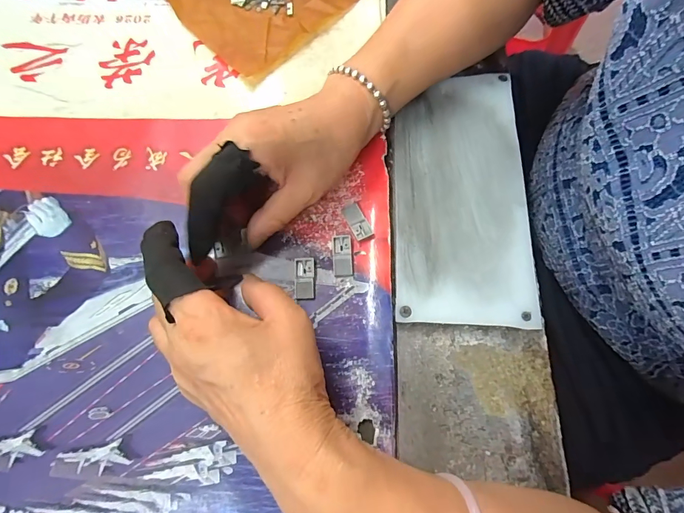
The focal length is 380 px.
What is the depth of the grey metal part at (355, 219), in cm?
27.2
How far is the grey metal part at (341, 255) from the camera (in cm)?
26.4
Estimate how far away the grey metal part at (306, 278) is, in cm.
26.1
